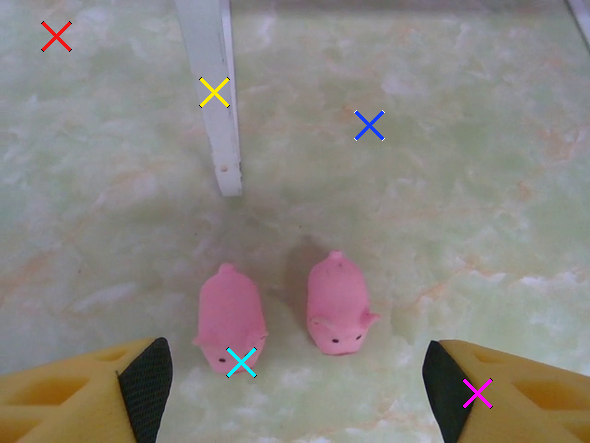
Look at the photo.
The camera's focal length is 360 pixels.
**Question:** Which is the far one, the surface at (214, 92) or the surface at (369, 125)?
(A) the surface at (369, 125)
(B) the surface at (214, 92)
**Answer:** A

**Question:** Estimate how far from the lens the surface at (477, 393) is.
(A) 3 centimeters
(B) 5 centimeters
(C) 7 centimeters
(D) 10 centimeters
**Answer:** C

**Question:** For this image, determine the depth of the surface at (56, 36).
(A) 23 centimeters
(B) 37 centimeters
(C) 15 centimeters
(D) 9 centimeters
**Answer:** A

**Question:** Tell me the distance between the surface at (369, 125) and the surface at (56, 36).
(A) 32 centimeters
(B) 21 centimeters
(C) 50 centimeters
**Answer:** B

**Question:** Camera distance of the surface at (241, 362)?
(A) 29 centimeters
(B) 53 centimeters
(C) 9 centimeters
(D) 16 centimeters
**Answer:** D

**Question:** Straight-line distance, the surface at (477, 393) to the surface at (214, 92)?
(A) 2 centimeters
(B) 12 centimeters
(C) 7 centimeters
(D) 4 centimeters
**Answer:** B

